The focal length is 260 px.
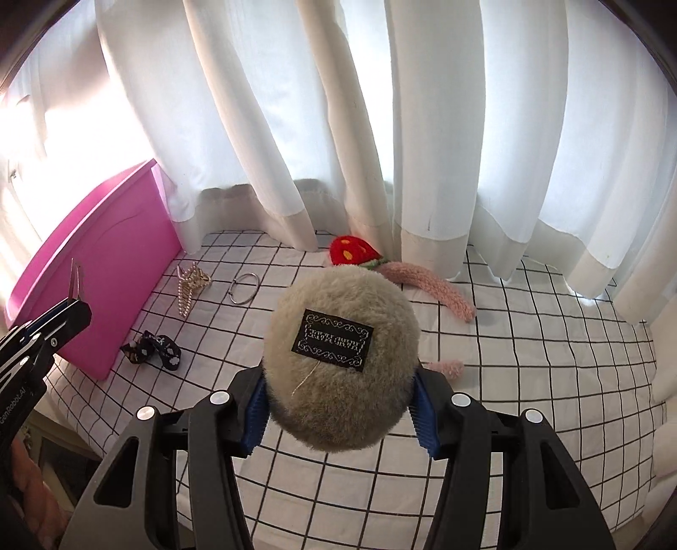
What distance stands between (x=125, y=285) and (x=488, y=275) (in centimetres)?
52.3

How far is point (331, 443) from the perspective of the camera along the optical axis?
82 millimetres

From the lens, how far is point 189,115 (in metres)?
0.292

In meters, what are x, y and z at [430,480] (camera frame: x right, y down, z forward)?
(0.080, 0.169, 0.172)

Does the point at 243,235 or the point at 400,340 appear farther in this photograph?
the point at 243,235

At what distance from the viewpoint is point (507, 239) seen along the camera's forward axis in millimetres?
261

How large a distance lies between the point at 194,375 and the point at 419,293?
28.7 centimetres

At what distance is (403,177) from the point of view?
23.4cm

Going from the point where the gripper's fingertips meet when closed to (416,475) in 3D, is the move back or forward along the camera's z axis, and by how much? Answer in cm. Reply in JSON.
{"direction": "forward", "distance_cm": 4.9}

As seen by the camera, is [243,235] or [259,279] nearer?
[259,279]

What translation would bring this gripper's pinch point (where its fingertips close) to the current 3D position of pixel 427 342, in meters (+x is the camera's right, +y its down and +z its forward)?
(0.092, 0.021, 0.135)

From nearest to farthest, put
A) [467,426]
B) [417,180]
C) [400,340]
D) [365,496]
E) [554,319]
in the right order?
1. [467,426]
2. [400,340]
3. [365,496]
4. [417,180]
5. [554,319]

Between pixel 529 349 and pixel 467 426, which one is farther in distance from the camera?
pixel 529 349

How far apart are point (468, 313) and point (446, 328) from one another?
0.101 ft

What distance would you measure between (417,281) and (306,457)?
0.229m

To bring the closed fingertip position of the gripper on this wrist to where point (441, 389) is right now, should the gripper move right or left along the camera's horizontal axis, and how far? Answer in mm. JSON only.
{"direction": "right", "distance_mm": 35}

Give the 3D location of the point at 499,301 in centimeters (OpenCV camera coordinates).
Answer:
(20.1, 1.7, 28.3)

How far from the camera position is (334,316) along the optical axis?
0.290 ft

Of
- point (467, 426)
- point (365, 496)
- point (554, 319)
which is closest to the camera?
point (467, 426)

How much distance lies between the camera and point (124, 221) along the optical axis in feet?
0.895

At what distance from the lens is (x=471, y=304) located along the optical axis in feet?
0.860

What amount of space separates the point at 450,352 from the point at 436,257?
0.108 m

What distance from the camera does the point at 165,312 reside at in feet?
1.080

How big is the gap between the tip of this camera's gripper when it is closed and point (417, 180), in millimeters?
183

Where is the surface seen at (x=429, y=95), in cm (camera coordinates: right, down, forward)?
(7.2, -15.4, 15.8)

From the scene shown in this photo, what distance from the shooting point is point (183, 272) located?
0.367 meters

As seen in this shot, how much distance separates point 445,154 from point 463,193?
0.161 feet
